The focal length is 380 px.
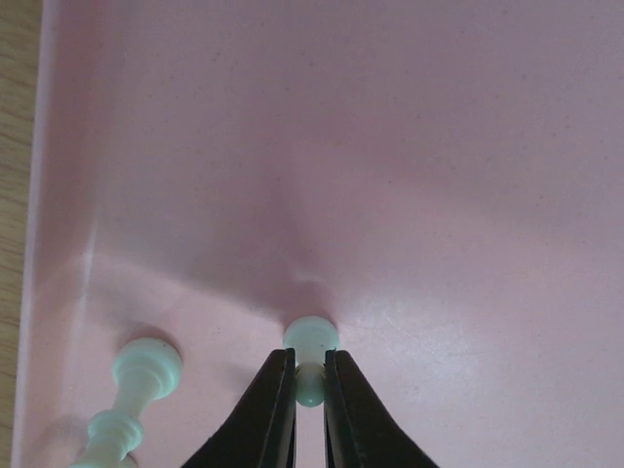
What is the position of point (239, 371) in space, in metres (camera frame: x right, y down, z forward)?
(-0.021, 0.041, 0.115)

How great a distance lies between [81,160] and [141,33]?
32 millimetres

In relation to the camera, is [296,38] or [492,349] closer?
[296,38]

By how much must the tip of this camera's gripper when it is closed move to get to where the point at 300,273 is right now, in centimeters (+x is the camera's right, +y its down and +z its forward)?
(-0.3, -2.4, 0.7)

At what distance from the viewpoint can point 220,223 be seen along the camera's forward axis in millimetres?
97

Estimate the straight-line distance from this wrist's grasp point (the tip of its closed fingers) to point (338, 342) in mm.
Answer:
16

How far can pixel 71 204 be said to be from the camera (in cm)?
9.3

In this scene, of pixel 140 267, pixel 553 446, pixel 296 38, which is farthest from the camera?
pixel 553 446

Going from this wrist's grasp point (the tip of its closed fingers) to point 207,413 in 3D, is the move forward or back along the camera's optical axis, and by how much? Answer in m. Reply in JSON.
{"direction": "forward", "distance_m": 0.026}

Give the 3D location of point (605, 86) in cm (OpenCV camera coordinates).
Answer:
(6.7, -3.4, 8.5)

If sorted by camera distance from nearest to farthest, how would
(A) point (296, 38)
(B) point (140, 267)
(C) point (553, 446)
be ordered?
(A) point (296, 38), (B) point (140, 267), (C) point (553, 446)

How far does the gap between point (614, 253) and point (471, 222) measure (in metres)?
0.04

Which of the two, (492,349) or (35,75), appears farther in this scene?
(492,349)

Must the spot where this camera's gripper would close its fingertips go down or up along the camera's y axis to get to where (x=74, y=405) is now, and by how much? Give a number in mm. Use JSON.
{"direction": "down", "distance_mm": 19}

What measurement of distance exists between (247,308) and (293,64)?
0.06 meters

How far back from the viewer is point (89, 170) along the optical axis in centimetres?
9.1

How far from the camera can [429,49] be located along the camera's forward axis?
0.08 metres

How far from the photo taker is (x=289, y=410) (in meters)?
0.08

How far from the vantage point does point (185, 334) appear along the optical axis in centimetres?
11.0

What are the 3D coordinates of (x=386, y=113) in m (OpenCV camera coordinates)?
(0.018, -0.028, 0.087)

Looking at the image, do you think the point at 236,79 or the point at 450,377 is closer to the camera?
the point at 236,79

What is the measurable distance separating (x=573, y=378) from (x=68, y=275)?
149 millimetres

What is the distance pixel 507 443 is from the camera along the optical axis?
0.414ft

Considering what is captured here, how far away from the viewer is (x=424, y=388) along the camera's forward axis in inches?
4.62

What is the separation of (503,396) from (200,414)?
96 mm

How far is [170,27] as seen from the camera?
8.0 cm
